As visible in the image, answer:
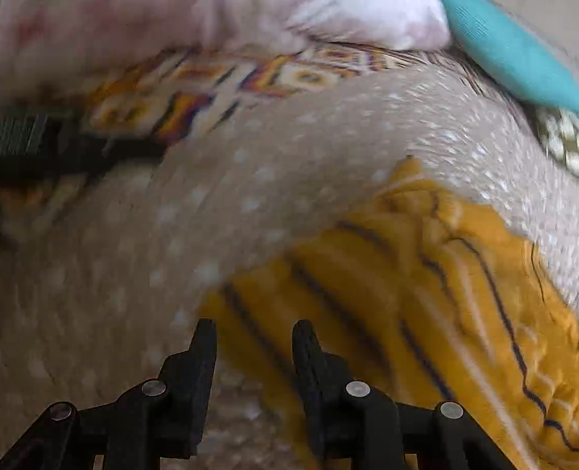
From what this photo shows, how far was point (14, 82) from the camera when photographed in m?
0.237

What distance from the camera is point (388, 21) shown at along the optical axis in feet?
1.307

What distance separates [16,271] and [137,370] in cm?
10.5

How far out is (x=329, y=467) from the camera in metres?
0.129

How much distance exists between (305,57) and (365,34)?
0.106m

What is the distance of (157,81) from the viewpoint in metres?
0.307

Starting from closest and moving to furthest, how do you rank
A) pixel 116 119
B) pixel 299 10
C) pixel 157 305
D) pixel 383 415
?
pixel 383 415 → pixel 157 305 → pixel 116 119 → pixel 299 10

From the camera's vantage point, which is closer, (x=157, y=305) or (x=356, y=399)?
(x=356, y=399)

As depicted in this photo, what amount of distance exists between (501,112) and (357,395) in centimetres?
71.6

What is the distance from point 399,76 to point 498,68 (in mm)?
261

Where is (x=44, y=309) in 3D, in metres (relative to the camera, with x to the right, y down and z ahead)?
(-0.137, 0.042, 0.136)

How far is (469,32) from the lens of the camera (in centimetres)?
45.8

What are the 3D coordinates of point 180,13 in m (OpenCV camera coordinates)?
(-0.122, -0.272, 0.299)

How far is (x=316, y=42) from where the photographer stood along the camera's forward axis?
42.9 centimetres

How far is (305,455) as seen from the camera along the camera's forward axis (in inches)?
5.25

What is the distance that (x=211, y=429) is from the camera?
137 millimetres

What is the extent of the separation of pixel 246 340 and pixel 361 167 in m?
0.187

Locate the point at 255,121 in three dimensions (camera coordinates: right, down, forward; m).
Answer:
(-0.030, -0.106, 0.281)

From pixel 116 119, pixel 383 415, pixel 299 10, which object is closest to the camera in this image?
pixel 383 415

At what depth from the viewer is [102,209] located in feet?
0.621

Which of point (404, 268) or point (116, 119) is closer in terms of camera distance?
point (404, 268)

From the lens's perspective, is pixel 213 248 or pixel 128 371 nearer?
pixel 128 371

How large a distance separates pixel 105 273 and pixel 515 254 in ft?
0.988
